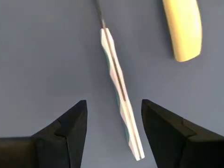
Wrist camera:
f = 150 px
- Checking: how far is the silver-grey utensil at x=119, y=93 from the point at x=72, y=147? Report lengths in centimeters. Tell me briefly.
- Approximately 6.8 centimeters.
- the camera and the point at x=213, y=95 less than 12 centimeters apart?
- no
- Looking at this photo, what's the depth of the silver-grey utensil at x=119, y=93? Report lengths in centimeters. Tell me briefly.
- Roughly 13.0 centimeters.
- Tell me how far into the scene the point at x=153, y=123 sits, measured from the camera. Report lengths in centimeters. Tell me briefly.
- Depth: 8.7 centimeters.
- Depth-wise, how much farther is the point at x=214, y=96 than the point at x=173, y=9? Report lengths in centimeters. Tell me briefly.
- Around 4.7 centimeters deeper.
- Estimate depth: the point at x=155, y=118. Report lengths in centimeters. Tell me briefly.
- The point at x=155, y=118 sits about 8.5 centimeters away.
- Depth estimate for the point at x=191, y=7, please. Report lengths in centimeters. Tell me briefly.
- It's about 10.9 centimeters away.
- How far off is the point at x=72, y=147 from whoever took this picture? Report lengths in centimeters. Tell me briefly.
- Depth: 7.1 centimeters.
